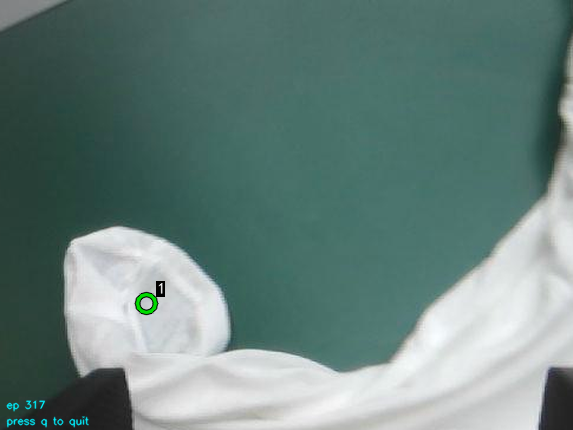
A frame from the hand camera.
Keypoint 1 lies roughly 26.0 cm from the fingertips.
